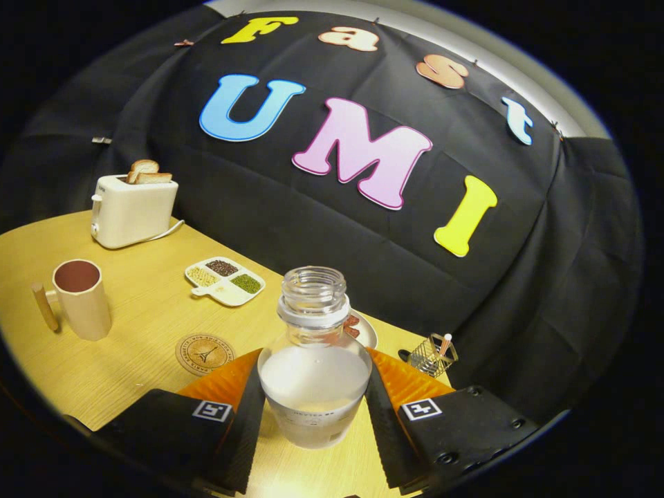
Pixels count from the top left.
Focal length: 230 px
How much distance separates the camera from pixel (209, 399)?
(A) 3.9 cm (B) 6.8 cm

(B) 6.8 cm

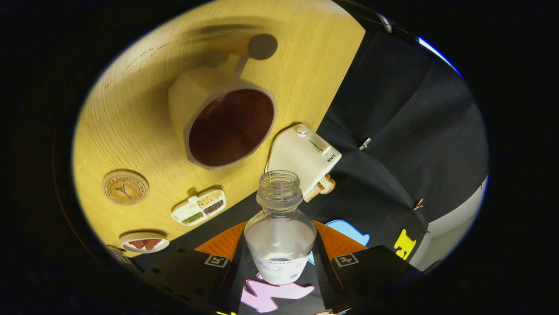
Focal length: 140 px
How much distance separates the camera from the bottle at (280, 236)?
(A) 3.4 cm (B) 6.7 cm (C) 9.5 cm (D) 4.8 cm

(C) 9.5 cm

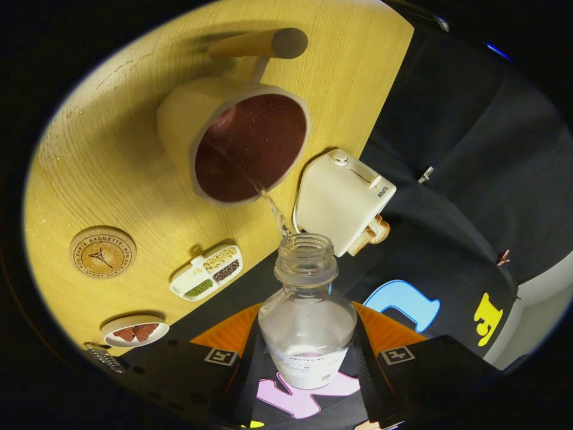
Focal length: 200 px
How much distance separates the camera from the cream toaster at (342, 200)?
(A) 11.4 cm (B) 6.9 cm (C) 18.8 cm (D) 31.1 cm

(D) 31.1 cm

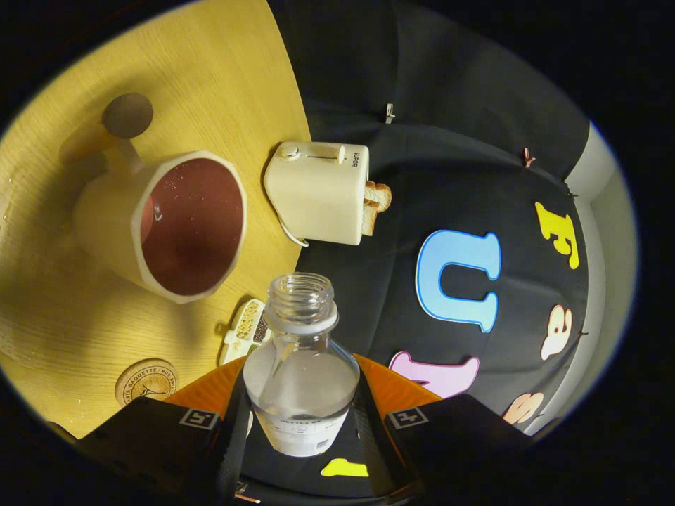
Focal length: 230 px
How much distance separates the camera from the cream toaster at (320, 190)?
(A) 65.4 cm (B) 31.3 cm

(B) 31.3 cm

